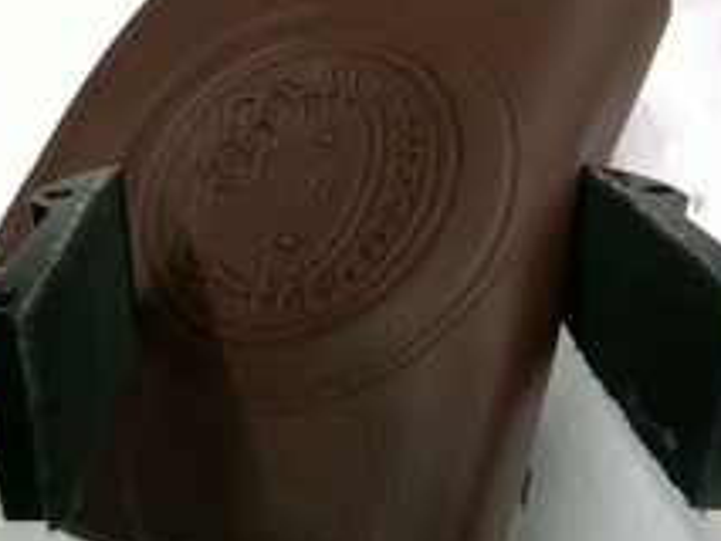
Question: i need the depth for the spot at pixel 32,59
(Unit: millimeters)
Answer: Looking through the camera, the spot at pixel 32,59 is about 161 millimeters away.

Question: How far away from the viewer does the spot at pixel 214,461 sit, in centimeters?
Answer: The spot at pixel 214,461 appears at a camera distance of 8.7 centimeters.

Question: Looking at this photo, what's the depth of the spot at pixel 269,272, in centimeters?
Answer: The spot at pixel 269,272 sits 9.3 centimeters from the camera.

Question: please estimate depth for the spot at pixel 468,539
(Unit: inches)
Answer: From the lens, the spot at pixel 468,539 is about 3.1 inches away.

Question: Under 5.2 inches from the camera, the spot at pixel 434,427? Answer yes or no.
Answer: yes

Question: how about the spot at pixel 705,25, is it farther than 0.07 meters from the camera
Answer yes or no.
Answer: yes

